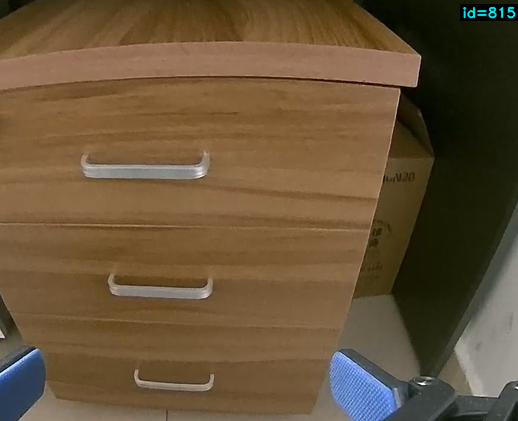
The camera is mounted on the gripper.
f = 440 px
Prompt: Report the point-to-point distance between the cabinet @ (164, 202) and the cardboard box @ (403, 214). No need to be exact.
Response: 0.49 m

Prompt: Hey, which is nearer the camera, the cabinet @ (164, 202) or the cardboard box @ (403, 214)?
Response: The cabinet

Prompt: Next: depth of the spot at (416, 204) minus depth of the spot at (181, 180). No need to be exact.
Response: 0.37 m

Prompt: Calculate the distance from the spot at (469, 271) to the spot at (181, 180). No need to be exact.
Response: 0.44 m

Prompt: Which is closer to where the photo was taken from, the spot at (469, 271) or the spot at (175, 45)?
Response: The spot at (175, 45)

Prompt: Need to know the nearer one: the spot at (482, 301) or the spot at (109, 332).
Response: The spot at (109, 332)

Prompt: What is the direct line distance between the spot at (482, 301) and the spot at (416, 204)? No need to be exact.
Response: 0.20 m

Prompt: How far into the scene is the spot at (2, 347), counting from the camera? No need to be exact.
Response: 0.67 m

